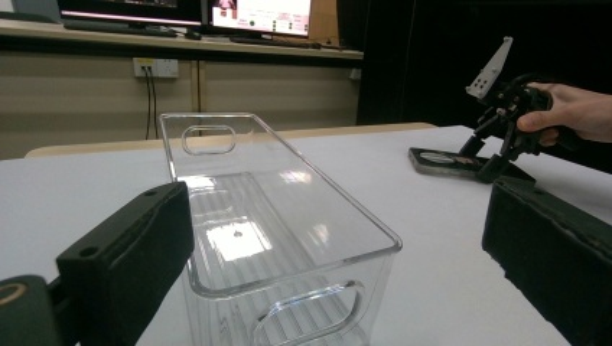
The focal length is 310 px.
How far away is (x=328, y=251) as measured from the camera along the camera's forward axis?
0.222m

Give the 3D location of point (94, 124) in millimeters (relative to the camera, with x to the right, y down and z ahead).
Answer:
(-874, -198, 1286)

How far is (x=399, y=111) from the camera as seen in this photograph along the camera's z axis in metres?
1.659

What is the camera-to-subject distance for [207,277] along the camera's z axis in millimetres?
217

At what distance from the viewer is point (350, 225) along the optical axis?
191mm

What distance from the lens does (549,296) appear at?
71mm

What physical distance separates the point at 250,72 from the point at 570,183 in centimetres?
140.6

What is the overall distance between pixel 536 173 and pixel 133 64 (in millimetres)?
1397

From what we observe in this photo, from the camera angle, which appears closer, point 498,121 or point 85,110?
point 498,121

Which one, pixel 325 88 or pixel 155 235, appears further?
pixel 325 88

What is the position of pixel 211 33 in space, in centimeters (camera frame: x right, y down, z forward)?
(-51.4, -76.2, 170.7)

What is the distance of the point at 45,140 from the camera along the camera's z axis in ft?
3.990

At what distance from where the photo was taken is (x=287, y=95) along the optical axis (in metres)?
1.747

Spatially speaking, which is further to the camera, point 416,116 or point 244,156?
point 416,116

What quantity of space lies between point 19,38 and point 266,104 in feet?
3.372

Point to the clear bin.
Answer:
(274, 216)

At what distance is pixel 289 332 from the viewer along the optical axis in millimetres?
180

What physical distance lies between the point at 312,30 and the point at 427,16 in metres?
0.865
